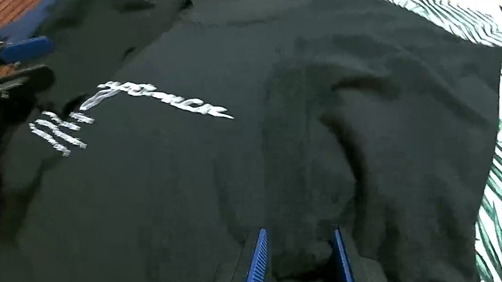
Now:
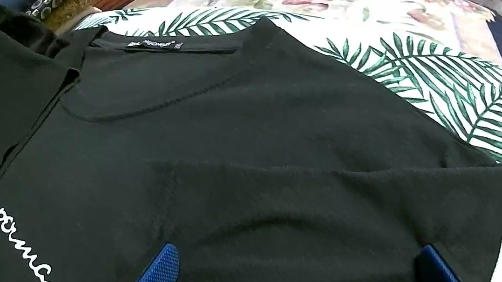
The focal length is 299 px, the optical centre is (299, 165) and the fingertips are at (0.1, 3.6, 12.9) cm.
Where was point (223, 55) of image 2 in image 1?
out of view
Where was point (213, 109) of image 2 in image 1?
[316, 20]
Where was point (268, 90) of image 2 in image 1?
[350, 12]
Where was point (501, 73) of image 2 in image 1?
[496, 21]
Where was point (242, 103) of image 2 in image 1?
[335, 17]
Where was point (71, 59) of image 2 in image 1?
out of view
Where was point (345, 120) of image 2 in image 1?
[400, 27]
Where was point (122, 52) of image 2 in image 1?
out of view
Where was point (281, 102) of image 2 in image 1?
[359, 18]
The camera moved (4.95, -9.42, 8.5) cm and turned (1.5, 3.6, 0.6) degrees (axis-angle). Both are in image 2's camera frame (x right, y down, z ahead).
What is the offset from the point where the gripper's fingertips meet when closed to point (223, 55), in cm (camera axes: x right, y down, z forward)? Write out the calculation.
Same point in image 1: out of view, so can't triangulate
Depth by eye ≈ 19.9 cm
Right of the camera ≈ -5.4 cm
Down from the camera ≈ -8.0 cm
Offset = (right, down, depth) - fingertips = (-5.4, -8.0, 19.9) - (0.1, 3.6, 12.9) = (-5.5, -11.6, 7.0) cm
Would closing now pinch that exact spot? no
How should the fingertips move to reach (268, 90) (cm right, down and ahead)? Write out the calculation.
Same point in image 1: (350, 12)
Lens distortion: too large to triangulate
Depth by eye ≈ 17.5 cm
Right of the camera = (x - centre x) * depth / focal length = (268 - 299) * 17.5 / 299 = -1.8 cm
Down from the camera = (y - centre y) * depth / focal length = (90 - 165) * 17.5 / 299 = -4.4 cm
Offset = (right, down, depth) - fingertips = (-1.8, -4.4, 17.5) - (0.1, 3.6, 12.9) = (-1.9, -8.0, 4.6) cm
Would closing now pinch that exact spot? no
